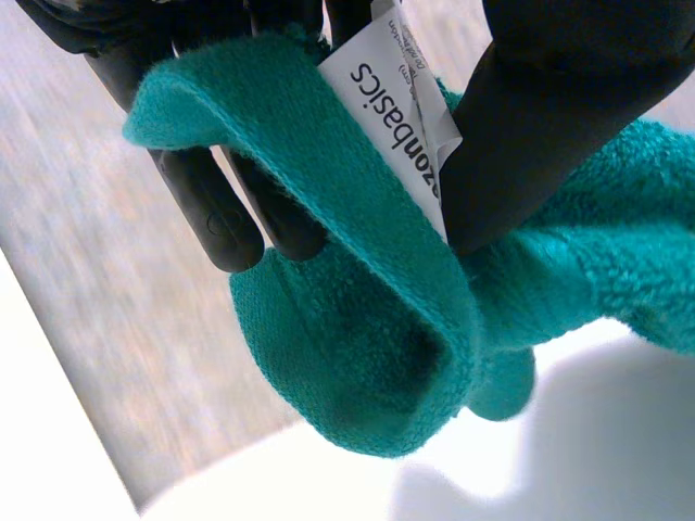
Q: Any idea how far the point at <25, 213> is from the point at <98, 322>? In millimeters, please. A rough figure will do. Digits only.
A: 182
Q: Any idea how far the point at <23, 204> is from the point at <269, 453>? In millimeters, please. A rough figure will do. Digits only.
A: 489
Q: Any idea how far the point at <161, 392> is from the point at <307, 432>? In millimeters, please. A rough figure will do. Digits only.
A: 221
Q: For this photo, is the point at <269, 453> or the point at <328, 466> closer to the camera?
A: point at <328, 466>
